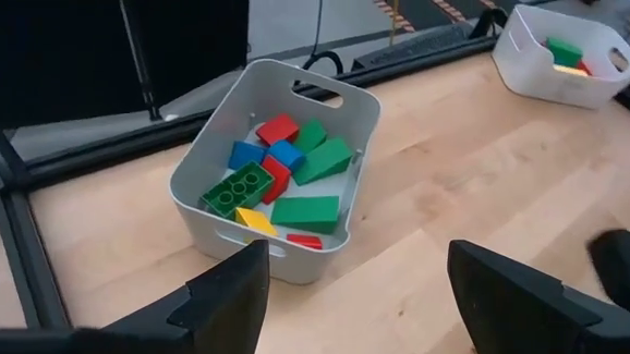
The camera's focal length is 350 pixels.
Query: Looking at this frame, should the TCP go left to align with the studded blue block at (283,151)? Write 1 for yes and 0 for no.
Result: 1
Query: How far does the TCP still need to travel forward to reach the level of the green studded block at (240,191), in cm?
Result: 22.4 cm
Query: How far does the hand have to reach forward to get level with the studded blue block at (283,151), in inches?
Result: 10.5 in
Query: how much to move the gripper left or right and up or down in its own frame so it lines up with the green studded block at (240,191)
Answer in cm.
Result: 9.1 cm to the left, then 5.2 cm down
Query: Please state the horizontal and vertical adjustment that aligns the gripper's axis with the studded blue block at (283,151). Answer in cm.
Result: 5.3 cm to the left, then 2.4 cm down
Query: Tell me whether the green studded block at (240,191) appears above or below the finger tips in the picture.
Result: above
